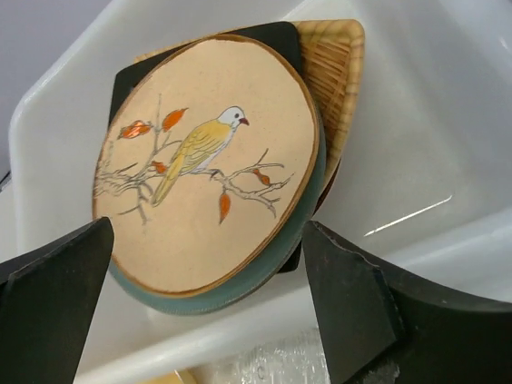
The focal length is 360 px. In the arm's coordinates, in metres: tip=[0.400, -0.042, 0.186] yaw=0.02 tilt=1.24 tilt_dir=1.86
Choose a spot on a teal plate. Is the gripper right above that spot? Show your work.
Teal plate: pixel (230, 290)
Spot straight below the gripper: (293, 246)
Error right in the picture ≈ -0.046 m
Error up in the picture ≈ -0.026 m
Picture right, in the arm's axes = (cos(yaw), sin(yaw)) = (cos(0.02), sin(0.02)) = (1.000, 0.020)
Picture up, in the arm's axes = (-sin(yaw), cos(yaw)) = (-0.020, 1.000)
Move = error right * picture right + error up * picture up = -0.046 * (1.000, 0.020) + (-0.026) * (-0.020, 1.000) = (-0.045, -0.027) m
Goal = tip + move = (0.400, -0.042) + (-0.045, -0.027) = (0.355, -0.069) m
Distance to move = sqrt((-0.045)^2 + (-0.027)^2) = 0.052 m
Lined up (within 0.02 m)? 0.052 >= 0.02, so no
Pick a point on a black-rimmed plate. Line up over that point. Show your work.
Black-rimmed plate: pixel (267, 34)
Spot straight below the gripper: (293, 246)
Error right in the picture ≈ -0.020 m
Error up in the picture ≈ 0.164 m
Picture right, in the arm's axes = (cos(yaw), sin(yaw)) = (cos(0.02), sin(0.02)) = (1.000, 0.020)
Picture up, in the arm's axes = (-sin(yaw), cos(yaw)) = (-0.020, 1.000)
Move = error right * picture right + error up * picture up = -0.020 * (1.000, 0.020) + 0.164 * (-0.020, 1.000) = (-0.023, 0.164) m
Goal = tip + move = (0.400, -0.042) + (-0.023, 0.164) = (0.377, 0.122) m
Distance to move = sqrt((-0.023)^2 + 0.164^2) = 0.166 m
Lined up before moving (within 0.02 m)? 0.166 >= 0.02, so no
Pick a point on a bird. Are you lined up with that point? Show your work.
Bird: pixel (203, 162)
Spot straight below the gripper: (293, 246)
Error right in the picture ≈ -0.073 m
Error up in the picture ≈ 0.067 m
Picture right, in the arm's axes = (cos(yaw), sin(yaw)) = (cos(0.02), sin(0.02)) = (1.000, 0.020)
Picture up, in the arm's axes = (-sin(yaw), cos(yaw)) = (-0.020, 1.000)
Move = error right * picture right + error up * picture up = -0.073 * (1.000, 0.020) + 0.067 * (-0.020, 1.000) = (-0.074, 0.066) m
Goal = tip + move = (0.400, -0.042) + (-0.074, 0.066) = (0.326, 0.024) m
Distance to move = sqrt((-0.074)^2 + 0.066^2) = 0.099 m
Lined up (within 0.02 m)? 0.099 >= 0.02, so no
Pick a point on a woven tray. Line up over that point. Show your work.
Woven tray: pixel (336, 66)
Spot straight below the gripper: (293, 246)
Error right in the picture ≈ 0.027 m
Error up in the picture ≈ 0.124 m
Picture right, in the arm's axes = (cos(yaw), sin(yaw)) = (cos(0.02), sin(0.02)) = (1.000, 0.020)
Picture up, in the arm's axes = (-sin(yaw), cos(yaw)) = (-0.020, 1.000)
Move = error right * picture right + error up * picture up = 0.027 * (1.000, 0.020) + 0.124 * (-0.020, 1.000) = (0.025, 0.125) m
Goal = tip + move = (0.400, -0.042) + (0.025, 0.125) = (0.425, 0.083) m
Distance to move = sqrt(0.025^2 + 0.125^2) = 0.127 m
Lined up before moving (within 0.02 m)? 0.127 >= 0.02, so no
